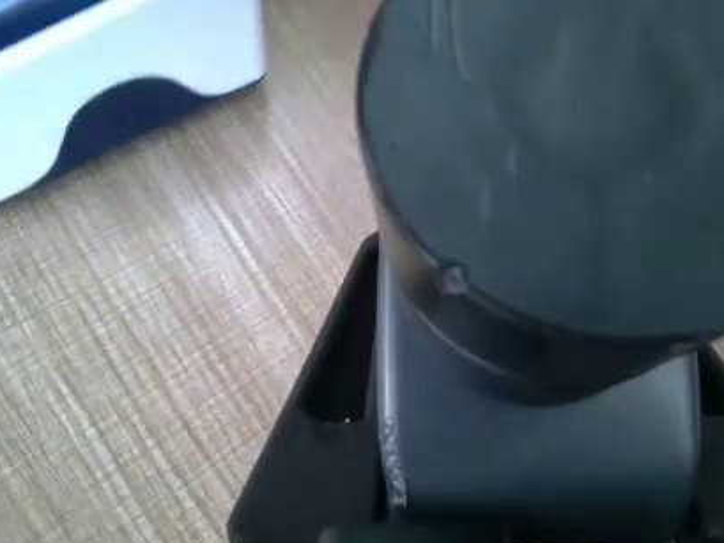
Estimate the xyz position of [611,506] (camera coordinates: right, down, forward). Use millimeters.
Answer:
(31, 29, 67)

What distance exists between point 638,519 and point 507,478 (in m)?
0.02

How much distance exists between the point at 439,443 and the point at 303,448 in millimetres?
21

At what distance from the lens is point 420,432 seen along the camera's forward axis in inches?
2.73

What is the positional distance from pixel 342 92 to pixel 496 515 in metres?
0.19

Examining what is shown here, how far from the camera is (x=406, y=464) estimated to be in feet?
0.23

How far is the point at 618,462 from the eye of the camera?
0.07 metres

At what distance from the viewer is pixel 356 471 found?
76 mm

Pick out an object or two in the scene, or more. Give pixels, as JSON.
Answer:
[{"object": "scanner", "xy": [53, 64]}, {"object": "dark round-capped container", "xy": [611, 152]}]

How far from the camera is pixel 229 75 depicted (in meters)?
0.21

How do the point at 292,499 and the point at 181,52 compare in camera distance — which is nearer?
the point at 292,499

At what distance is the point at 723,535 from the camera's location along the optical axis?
6.5 cm

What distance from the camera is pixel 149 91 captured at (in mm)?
192

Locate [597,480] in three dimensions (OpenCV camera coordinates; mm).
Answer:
(28, 25, 67)

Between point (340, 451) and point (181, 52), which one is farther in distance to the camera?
point (181, 52)

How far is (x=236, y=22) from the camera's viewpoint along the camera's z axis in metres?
0.19

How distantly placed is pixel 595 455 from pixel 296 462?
0.04 metres
